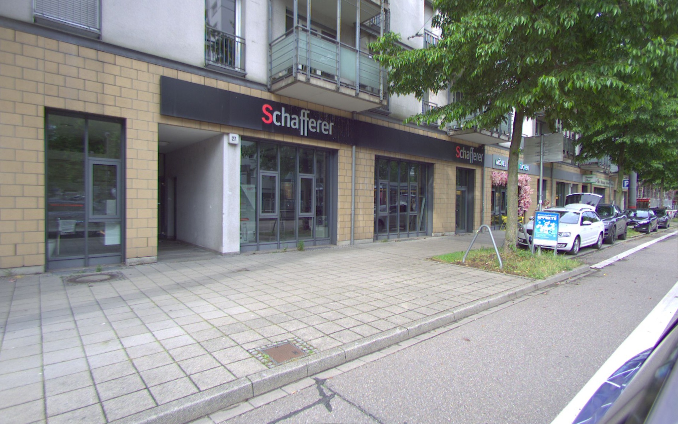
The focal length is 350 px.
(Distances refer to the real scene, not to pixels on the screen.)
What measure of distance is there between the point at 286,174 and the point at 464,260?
12.9 meters

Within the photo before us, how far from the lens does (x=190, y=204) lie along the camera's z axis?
1061 centimetres

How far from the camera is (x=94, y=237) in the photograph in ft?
28.5

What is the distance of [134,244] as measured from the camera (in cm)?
741

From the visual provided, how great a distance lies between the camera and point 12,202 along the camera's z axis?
6172 mm

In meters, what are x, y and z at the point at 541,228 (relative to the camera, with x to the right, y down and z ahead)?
(5.63, 0.54, 9.55)

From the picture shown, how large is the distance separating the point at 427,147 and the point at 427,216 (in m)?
2.86

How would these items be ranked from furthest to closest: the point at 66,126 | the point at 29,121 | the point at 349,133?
1. the point at 349,133
2. the point at 66,126
3. the point at 29,121

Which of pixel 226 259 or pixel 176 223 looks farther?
pixel 176 223

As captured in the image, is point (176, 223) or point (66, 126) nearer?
point (66, 126)

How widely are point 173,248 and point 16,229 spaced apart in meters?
3.93

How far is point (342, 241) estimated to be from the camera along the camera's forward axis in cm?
1119

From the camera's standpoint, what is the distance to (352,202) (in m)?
11.4

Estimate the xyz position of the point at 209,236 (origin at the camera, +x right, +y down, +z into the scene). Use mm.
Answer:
(-3402, 746, 9509)

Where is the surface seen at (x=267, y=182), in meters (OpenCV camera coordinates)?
(-3.63, -1.33, 19.06)

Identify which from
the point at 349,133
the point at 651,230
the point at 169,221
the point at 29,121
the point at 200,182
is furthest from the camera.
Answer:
the point at 651,230

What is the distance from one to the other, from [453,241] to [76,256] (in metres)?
11.3

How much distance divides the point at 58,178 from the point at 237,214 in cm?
467

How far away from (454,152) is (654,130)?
35.1 feet

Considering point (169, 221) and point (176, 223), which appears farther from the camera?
point (169, 221)

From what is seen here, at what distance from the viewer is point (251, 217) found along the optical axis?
11.1 m

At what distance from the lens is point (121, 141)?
7.54 metres

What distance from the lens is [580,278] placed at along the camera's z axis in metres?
7.56
